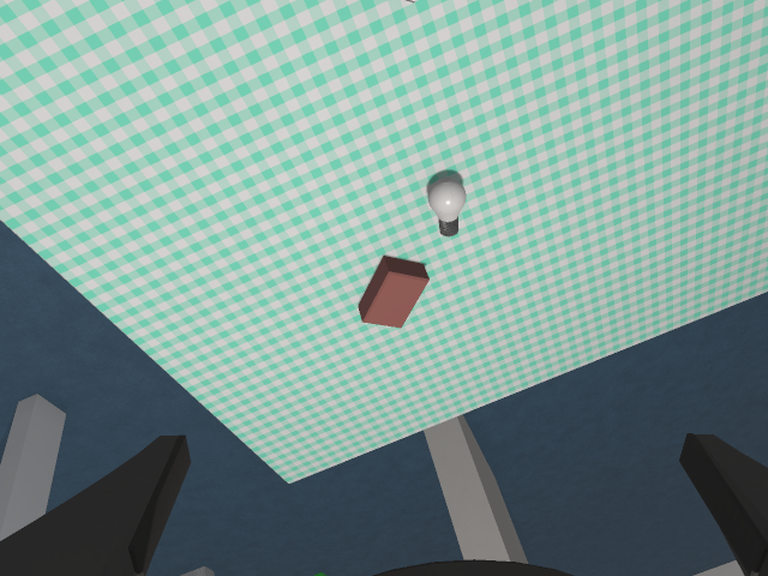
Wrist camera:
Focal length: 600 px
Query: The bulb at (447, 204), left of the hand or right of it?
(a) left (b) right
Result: (b)
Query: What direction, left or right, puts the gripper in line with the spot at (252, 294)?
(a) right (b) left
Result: (b)
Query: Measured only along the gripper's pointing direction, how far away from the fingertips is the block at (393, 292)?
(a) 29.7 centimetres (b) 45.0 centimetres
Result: (a)
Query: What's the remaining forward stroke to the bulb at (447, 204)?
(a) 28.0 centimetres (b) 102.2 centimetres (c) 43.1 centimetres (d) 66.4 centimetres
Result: (a)
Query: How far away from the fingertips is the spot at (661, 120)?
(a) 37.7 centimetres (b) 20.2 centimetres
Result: (a)
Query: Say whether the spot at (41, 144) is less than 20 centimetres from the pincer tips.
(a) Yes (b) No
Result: (b)
